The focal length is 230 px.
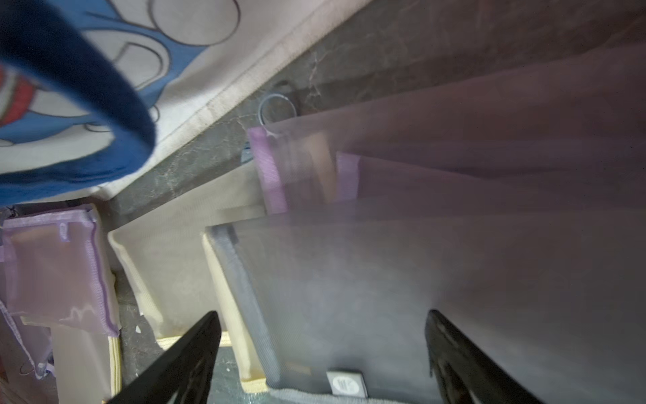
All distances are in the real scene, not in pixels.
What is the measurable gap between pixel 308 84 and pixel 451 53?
73mm

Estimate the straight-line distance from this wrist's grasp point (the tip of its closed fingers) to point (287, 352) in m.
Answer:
0.065

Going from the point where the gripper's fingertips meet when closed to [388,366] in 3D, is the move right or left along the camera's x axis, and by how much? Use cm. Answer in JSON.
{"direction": "right", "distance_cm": 3.7}

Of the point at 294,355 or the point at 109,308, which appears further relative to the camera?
the point at 109,308

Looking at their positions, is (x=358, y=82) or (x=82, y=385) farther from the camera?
(x=82, y=385)

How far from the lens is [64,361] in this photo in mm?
319

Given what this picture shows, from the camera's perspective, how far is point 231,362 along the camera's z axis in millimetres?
199

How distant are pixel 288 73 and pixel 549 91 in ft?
0.413

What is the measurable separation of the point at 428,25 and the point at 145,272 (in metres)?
0.280

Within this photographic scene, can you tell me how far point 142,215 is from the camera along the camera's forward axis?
0.208 m

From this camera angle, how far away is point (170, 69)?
0.115m

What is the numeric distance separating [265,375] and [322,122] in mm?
155

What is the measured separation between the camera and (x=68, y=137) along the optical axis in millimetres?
128

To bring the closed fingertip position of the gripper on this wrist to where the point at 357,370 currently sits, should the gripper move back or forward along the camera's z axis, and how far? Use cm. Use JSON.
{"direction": "forward", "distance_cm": 3.3}

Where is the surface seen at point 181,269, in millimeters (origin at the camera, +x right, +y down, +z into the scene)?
(-123, 60, 203)

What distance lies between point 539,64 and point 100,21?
0.167 meters

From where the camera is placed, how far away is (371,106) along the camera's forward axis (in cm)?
12.2

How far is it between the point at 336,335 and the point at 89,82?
5.51 inches

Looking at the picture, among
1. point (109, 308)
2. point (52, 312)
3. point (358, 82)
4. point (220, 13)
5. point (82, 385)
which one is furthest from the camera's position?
point (82, 385)

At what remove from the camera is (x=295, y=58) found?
0.435ft

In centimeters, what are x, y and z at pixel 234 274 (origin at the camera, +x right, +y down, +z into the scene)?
(-5.2, 4.4, 13.9)

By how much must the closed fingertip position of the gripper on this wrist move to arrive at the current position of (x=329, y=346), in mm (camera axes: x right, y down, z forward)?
(6, 30, 36)

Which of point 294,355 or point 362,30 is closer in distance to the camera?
point 362,30

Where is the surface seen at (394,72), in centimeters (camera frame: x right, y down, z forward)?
(3.8, -6.0, 11.5)

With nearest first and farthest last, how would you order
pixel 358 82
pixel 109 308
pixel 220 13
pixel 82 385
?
pixel 220 13 → pixel 358 82 → pixel 109 308 → pixel 82 385

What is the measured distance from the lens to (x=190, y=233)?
0.190 m

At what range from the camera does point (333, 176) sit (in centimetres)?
13.5
